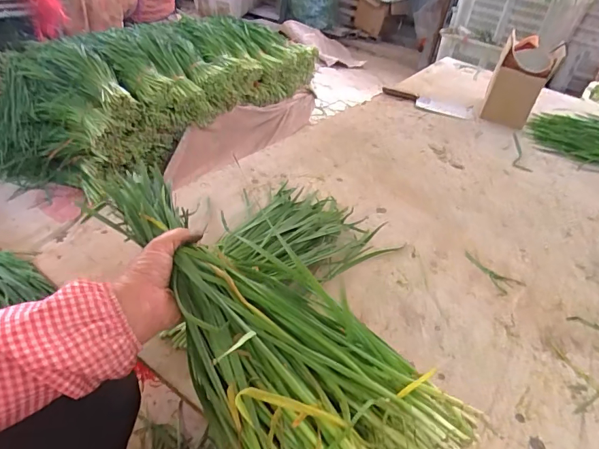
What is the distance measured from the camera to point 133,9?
1.903 meters

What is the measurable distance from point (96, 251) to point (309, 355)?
447 millimetres

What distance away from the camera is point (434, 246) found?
0.776 metres

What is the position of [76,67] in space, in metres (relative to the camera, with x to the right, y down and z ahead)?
(-0.679, -0.480, 1.256)

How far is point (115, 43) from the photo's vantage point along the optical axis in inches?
52.81

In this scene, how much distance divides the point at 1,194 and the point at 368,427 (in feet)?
4.396

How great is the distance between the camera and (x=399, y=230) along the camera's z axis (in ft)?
2.620

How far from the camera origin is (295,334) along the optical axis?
1.138 feet

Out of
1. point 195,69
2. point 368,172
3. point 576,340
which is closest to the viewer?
point 576,340

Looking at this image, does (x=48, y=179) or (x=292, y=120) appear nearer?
(x=48, y=179)

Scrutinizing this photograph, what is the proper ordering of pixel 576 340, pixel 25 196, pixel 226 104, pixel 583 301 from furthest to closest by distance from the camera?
pixel 226 104 > pixel 25 196 > pixel 583 301 > pixel 576 340

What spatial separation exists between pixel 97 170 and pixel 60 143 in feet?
0.434

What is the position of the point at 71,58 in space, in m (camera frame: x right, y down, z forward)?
(-0.693, -0.507, 1.256)

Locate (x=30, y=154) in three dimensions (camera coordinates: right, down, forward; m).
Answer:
(-0.849, -0.222, 1.295)

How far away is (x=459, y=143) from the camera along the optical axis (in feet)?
3.797

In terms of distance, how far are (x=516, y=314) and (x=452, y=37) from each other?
92.24 inches

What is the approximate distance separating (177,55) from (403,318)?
1.205 metres

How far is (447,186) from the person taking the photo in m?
0.961

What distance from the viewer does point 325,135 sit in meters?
1.059

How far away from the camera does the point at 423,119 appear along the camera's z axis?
1.263m

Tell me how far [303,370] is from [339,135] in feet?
2.680

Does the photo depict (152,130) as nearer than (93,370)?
No

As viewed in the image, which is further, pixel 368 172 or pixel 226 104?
pixel 226 104
